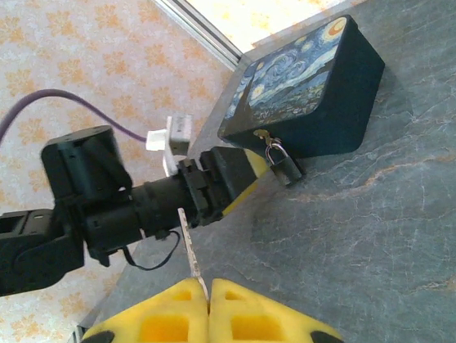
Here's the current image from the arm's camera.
- What would the padlock measure tip to tip, in mm?
= 52
- Depth estimate for the padlock, please. Answer in mm.
= 369
